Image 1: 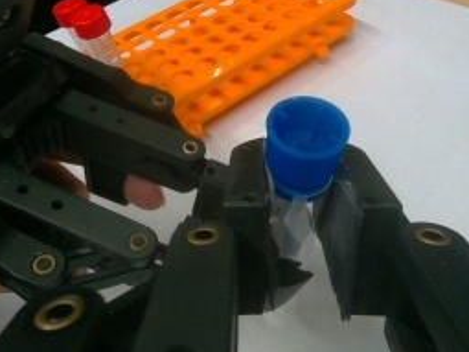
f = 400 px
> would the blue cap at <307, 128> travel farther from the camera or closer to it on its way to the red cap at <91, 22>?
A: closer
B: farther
B
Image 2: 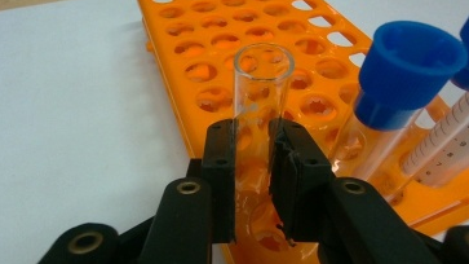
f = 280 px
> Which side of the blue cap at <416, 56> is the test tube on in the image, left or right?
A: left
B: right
A
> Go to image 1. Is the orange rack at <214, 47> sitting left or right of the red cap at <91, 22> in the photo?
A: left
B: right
B
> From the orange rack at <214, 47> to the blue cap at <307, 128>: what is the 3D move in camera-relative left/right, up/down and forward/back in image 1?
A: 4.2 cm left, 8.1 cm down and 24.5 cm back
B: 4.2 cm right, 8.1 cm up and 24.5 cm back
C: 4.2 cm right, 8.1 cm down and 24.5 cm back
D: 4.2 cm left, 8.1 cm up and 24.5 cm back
C
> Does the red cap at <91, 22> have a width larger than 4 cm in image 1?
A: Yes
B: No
B
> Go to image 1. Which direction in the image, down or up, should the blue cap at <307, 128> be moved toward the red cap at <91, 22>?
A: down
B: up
B
